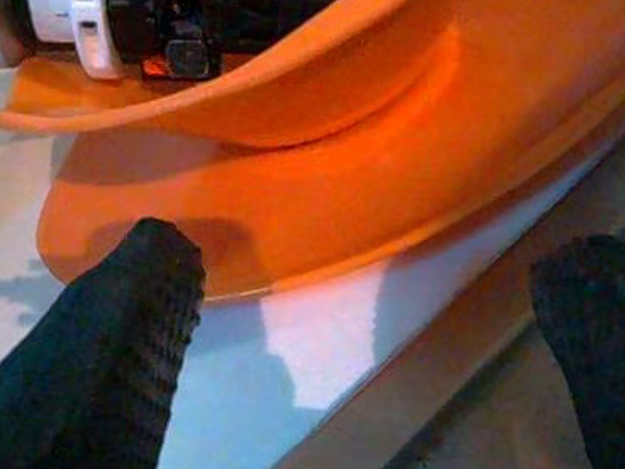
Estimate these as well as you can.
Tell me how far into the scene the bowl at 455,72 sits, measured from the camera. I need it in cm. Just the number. 20.3
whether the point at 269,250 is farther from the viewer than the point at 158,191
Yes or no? no
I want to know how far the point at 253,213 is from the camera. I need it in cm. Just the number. 20.1
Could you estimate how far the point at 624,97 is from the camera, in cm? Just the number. 16.9
